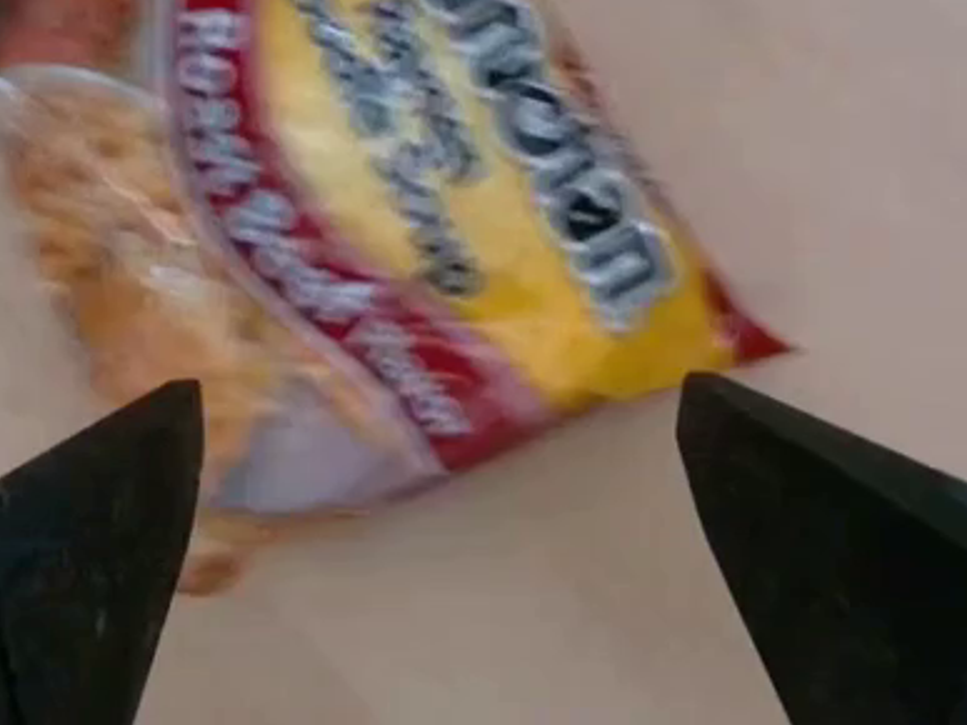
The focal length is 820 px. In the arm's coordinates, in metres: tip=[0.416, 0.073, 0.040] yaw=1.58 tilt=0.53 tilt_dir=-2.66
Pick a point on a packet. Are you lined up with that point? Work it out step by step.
Packet: pixel (396, 178)
Going straight down, the gripper lands at: (465, 410)
Error right in the picture ~ -0.010 m
Error up in the picture ~ 0.036 m
Picture right, in the arm's axes = (cos(yaw), sin(yaw)) = (cos(1.58), sin(1.58)) = (-0.009, 1.000)
Picture up, in the arm's axes = (-sin(yaw), cos(yaw)) = (-1.000, -0.009)
Move = error right * picture right + error up * picture up = -0.010 * (-0.009, 1.000) + 0.036 * (-1.000, -0.009) = (-0.036, -0.010) m
Target = tip + move = (0.416, 0.073) + (-0.036, -0.010) = (0.380, 0.063) m
Length of the move = sqrt((-0.036)**2 + (-0.010)**2) = 0.037 m
Lined up (within 0.02 m)? 0.037 >= 0.02, so no
